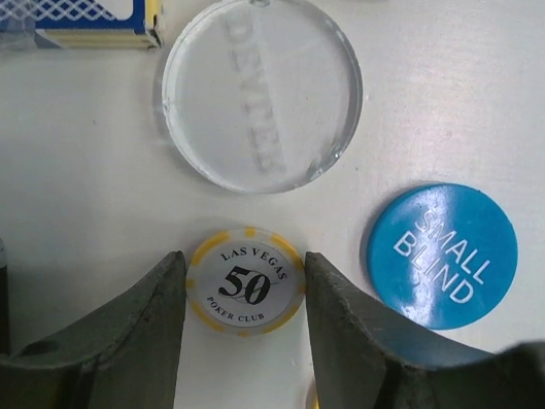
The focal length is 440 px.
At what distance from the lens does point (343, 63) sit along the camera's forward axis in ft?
0.474

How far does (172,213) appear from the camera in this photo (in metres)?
0.150

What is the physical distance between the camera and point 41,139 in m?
0.145

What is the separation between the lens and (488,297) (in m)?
0.154

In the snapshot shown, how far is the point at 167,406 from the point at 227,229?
6.3 centimetres

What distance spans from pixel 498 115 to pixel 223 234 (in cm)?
10.0

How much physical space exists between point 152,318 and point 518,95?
0.451 ft

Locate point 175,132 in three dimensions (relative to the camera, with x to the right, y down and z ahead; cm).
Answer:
(-3.2, -2.4, 14.3)

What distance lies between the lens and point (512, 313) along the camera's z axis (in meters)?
0.160

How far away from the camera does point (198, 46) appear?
142 mm

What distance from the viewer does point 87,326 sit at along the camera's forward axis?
0.084 meters

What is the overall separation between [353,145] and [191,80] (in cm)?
5.8

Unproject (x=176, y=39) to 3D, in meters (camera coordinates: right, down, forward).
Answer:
(-0.030, -0.052, 0.138)

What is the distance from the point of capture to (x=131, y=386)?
0.234 feet

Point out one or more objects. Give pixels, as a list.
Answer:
- clear dealer button (262, 105)
